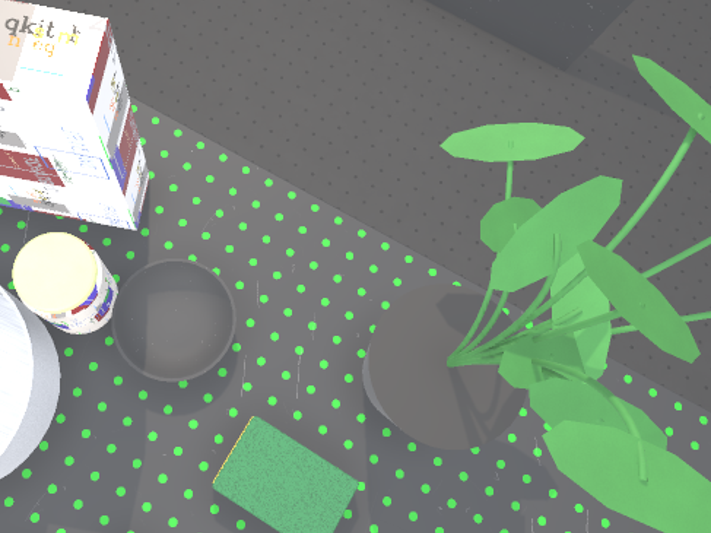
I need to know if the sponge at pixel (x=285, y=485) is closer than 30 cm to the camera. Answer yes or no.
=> no
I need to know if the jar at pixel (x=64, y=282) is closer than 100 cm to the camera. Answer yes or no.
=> yes
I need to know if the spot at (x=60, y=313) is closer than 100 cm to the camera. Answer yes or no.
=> yes
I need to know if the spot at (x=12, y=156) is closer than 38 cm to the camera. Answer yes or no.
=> no
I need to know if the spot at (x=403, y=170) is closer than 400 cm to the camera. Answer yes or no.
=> yes
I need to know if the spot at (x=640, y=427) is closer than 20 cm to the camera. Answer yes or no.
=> no
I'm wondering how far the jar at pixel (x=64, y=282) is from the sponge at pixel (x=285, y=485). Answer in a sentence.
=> The sponge at pixel (x=285, y=485) and the jar at pixel (x=64, y=282) are 26.6 cm apart.
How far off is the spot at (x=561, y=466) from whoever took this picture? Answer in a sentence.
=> In this image, the depth of the spot at (x=561, y=466) is roughly 29.9 cm.
